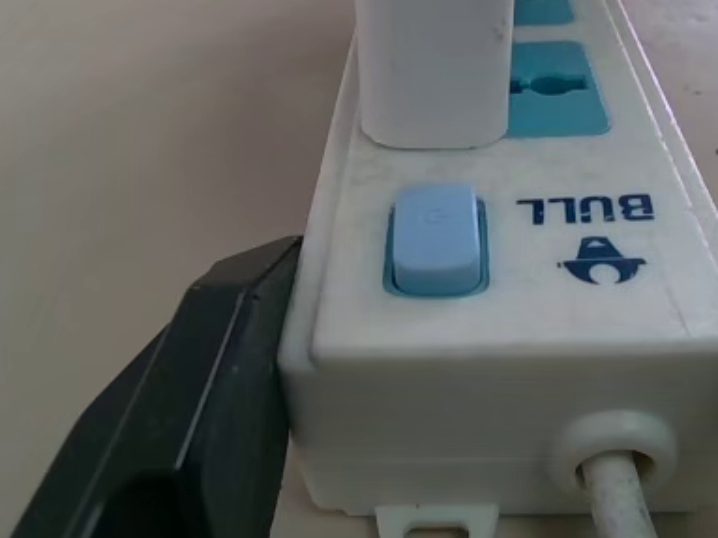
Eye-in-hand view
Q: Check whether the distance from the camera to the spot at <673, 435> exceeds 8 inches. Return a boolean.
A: False
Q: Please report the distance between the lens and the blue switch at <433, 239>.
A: Maybe 0.091 metres.
